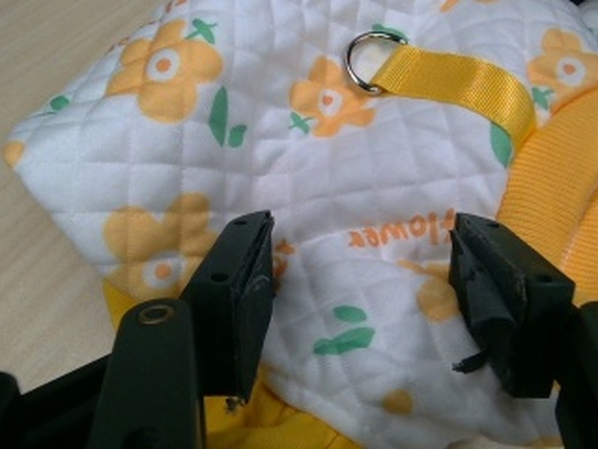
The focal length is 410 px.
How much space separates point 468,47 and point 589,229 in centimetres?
6.1

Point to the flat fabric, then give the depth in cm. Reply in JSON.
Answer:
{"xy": [307, 169], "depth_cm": 10.7}

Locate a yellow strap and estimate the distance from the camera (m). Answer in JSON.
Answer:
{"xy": [462, 79], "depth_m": 0.106}

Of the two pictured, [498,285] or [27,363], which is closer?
[498,285]

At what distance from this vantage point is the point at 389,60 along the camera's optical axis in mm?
118

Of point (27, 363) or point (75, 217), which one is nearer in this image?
point (75, 217)

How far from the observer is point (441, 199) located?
0.10m

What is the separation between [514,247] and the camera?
0.244 feet

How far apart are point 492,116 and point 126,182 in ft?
0.30

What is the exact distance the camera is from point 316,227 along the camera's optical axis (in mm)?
101

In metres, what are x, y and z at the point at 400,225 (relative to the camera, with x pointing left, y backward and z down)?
(-0.025, -0.098, 0.000)

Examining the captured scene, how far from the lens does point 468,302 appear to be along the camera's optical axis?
0.266 ft

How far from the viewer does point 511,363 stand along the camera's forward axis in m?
0.07

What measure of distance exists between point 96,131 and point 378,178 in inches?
2.53

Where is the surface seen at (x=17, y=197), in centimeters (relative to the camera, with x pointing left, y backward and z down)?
(9.0, -13.7, -0.9)

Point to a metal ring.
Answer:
(367, 60)

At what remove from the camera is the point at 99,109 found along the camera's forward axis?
3.72 inches

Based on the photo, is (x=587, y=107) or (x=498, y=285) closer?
(x=498, y=285)

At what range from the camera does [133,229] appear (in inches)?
3.62

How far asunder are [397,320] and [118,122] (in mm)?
74
